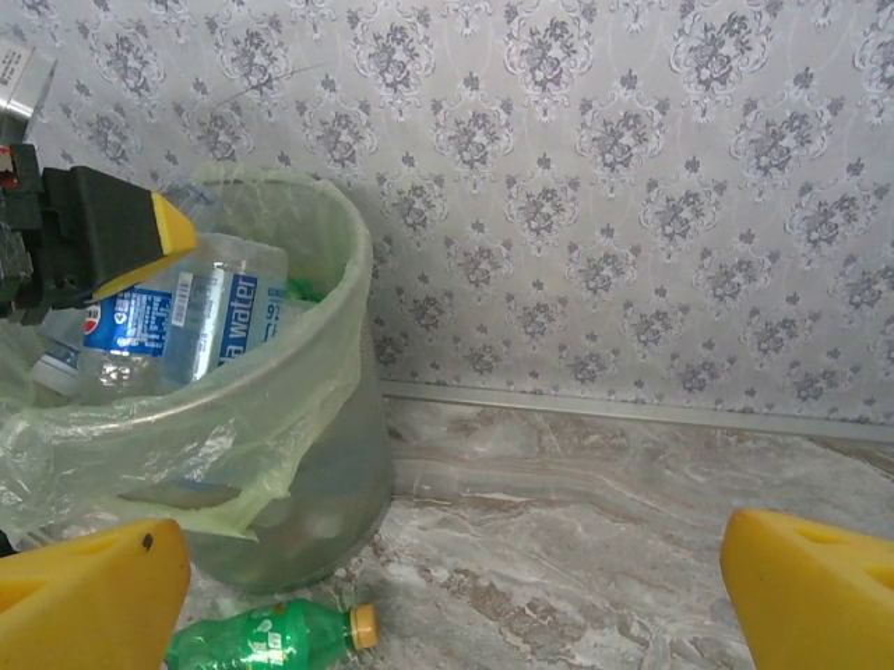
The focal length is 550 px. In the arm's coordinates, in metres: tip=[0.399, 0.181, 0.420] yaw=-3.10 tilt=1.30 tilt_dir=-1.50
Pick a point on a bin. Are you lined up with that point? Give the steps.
Bin: pixel (333, 405)
Where the gripper would land if lowered straight down: below the image
Offset right in the image ≈ -0.088 m
Offset up in the image ≈ 0.178 m
Image right, in the arm's axes = (cos(yaw), sin(yaw)) = (cos(-3.10), sin(-3.10)) = (-0.999, -0.042)
Image up, in the arm's axes = (-sin(yaw), cos(yaw)) = (0.042, -0.999)
Move = offset right * image right + offset up * image up = -0.088 * (-0.999, -0.042) + 0.178 * (0.042, -0.999) = (0.095, -0.174) m
New position = tip + move = (0.399, 0.181) + (0.095, -0.174) = (0.494, 0.007) m
Length of the move = sqrt(0.095^2 + (-0.174)^2) = 0.198 m
Lined up (within 0.02 m)? 0.198 >= 0.02, so no
